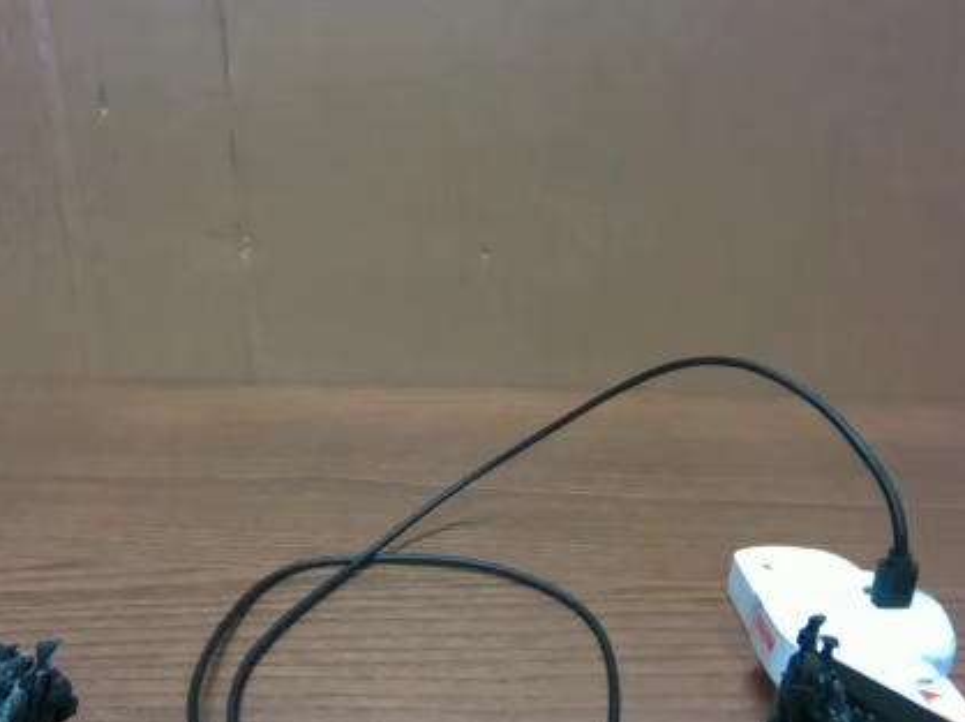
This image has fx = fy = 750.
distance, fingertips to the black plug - 10.6 in
